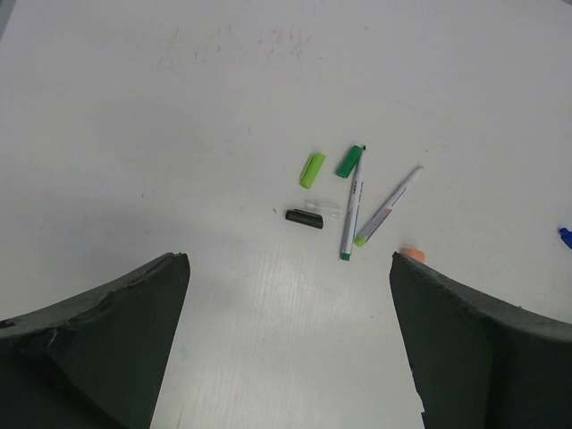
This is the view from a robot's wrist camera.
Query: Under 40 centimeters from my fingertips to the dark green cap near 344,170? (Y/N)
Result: Y
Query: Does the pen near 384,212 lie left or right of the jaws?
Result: Right
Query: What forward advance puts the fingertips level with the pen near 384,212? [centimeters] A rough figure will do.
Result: 18 centimeters
